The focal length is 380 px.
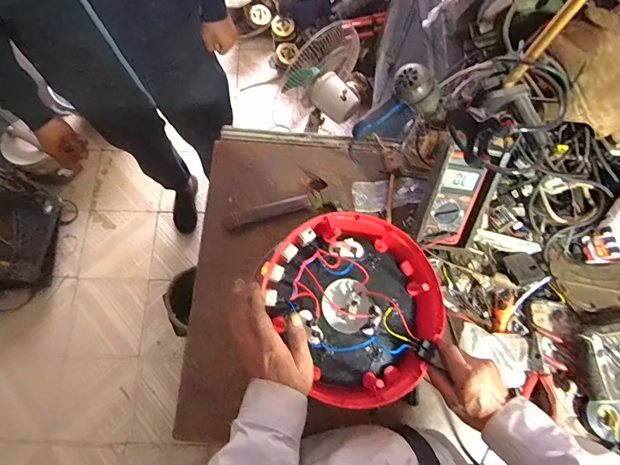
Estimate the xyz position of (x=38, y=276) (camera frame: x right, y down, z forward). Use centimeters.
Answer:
(-104.9, 17.0, 137.8)

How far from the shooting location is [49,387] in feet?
4.264

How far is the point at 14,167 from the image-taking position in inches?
54.22

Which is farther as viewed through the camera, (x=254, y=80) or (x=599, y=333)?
(x=254, y=80)

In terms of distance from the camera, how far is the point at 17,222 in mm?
1385

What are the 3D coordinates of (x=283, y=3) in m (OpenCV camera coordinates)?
(-0.131, -1.087, 1.785)

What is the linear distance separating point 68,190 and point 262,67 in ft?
3.440

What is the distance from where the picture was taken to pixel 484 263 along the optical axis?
78.5 cm

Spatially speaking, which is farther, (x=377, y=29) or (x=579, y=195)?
(x=377, y=29)

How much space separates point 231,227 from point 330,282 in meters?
0.271

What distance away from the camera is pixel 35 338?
4.384 feet

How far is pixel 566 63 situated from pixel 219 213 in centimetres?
68.3

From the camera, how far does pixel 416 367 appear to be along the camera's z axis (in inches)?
21.45

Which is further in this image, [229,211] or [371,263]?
[229,211]

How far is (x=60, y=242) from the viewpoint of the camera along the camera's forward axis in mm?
1441

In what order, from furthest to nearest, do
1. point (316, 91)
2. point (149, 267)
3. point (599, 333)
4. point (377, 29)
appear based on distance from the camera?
point (377, 29)
point (149, 267)
point (316, 91)
point (599, 333)

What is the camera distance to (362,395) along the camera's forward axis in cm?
53.0

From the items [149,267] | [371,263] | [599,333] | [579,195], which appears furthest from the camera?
[149,267]

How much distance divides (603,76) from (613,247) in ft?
0.991

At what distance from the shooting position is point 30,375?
1299mm

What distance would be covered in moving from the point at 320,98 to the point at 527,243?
33.08 inches

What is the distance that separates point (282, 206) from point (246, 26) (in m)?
1.454

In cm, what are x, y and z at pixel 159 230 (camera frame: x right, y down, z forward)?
(-62.8, -0.8, 152.6)
